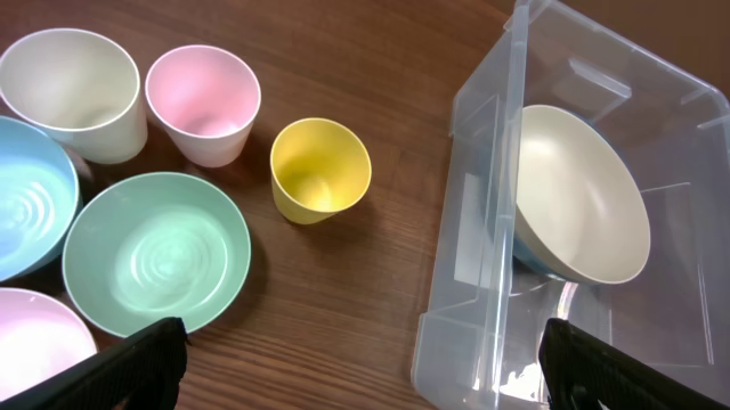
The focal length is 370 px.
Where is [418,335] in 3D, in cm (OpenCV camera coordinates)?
(4.9, 12.3, 35.0)

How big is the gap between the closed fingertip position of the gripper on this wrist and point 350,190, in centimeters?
22.1

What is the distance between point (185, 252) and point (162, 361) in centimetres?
24.2

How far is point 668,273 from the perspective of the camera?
15.26 inches

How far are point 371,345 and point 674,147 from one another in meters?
0.413

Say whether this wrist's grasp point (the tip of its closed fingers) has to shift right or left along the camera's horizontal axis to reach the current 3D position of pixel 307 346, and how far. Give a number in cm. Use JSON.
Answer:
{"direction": "left", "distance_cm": 4.9}

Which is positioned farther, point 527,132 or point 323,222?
point 527,132

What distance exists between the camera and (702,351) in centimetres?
34.1

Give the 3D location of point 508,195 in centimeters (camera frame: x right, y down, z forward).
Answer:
(10.2, -0.7, 26.4)

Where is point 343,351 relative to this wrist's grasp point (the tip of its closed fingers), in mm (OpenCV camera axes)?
(-18, 95, 230)

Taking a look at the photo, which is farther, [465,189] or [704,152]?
[704,152]

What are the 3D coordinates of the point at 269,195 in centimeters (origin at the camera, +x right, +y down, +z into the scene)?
(-8.9, -1.0, 34.3)

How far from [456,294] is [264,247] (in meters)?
0.172

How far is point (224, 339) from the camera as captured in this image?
0.976 ft

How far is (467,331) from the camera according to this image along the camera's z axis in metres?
0.269

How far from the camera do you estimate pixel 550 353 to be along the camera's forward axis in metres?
0.091

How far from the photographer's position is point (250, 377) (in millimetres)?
296

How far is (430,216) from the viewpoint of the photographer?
39.2cm

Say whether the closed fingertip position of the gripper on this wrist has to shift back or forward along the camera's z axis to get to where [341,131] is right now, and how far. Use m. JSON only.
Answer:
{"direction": "forward", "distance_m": 0.198}

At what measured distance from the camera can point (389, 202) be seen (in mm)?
381

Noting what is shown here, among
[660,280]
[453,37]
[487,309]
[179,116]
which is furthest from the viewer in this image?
[453,37]

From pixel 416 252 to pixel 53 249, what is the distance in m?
0.294

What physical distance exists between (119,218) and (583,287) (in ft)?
1.556

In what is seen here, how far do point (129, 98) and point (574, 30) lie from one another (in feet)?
1.334

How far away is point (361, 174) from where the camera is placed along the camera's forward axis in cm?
29.7

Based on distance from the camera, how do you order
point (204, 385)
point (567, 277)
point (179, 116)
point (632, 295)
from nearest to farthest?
point (204, 385)
point (179, 116)
point (567, 277)
point (632, 295)
